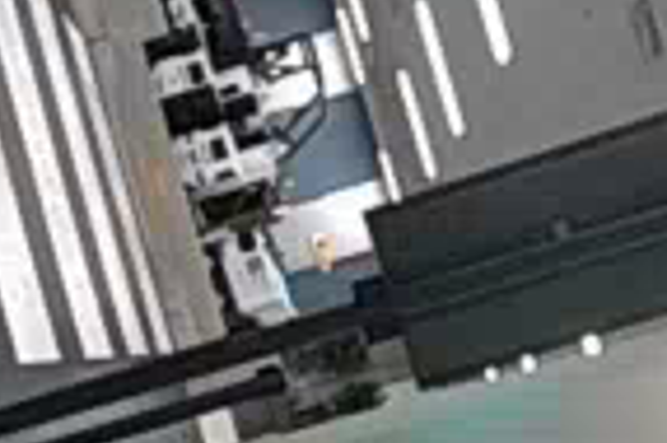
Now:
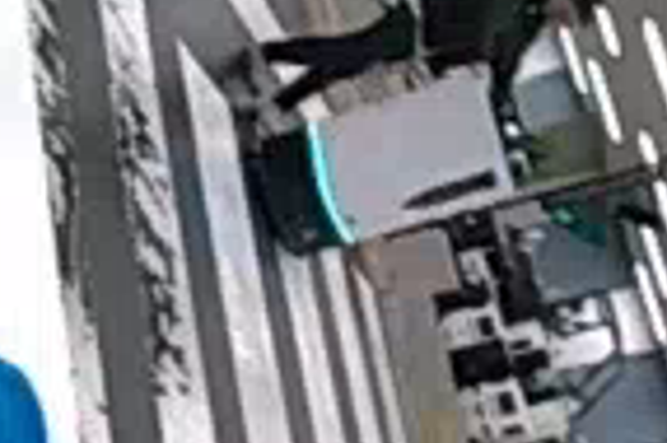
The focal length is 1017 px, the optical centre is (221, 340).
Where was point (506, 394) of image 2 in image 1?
[217, 140]
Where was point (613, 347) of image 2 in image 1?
[316, 90]
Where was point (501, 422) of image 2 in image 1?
[214, 167]
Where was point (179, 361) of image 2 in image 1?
out of view
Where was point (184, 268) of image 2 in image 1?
out of view
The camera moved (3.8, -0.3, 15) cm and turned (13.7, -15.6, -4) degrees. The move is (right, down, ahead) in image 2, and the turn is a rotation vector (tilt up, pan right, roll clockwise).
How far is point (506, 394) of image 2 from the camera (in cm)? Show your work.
In image 1: (217, 140)
Lens distortion: small
Without the rotation = (217, 140) rotated by (-13.7, 15.6, 4) degrees = (505, 394)
Parallax in x = 505 - 506 = -1 px, too small to triangulate
Estimated depth ≈ 955.0 cm
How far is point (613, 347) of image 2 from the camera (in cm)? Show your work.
In image 1: (316, 90)
Lens distortion: small
Without the rotation = (316, 90) rotated by (-13.7, 15.6, 4) degrees = (614, 349)
Parallax in y = 349 - 347 = 2 px, too small to triangulate
Estimated depth ≈ 1161.0 cm
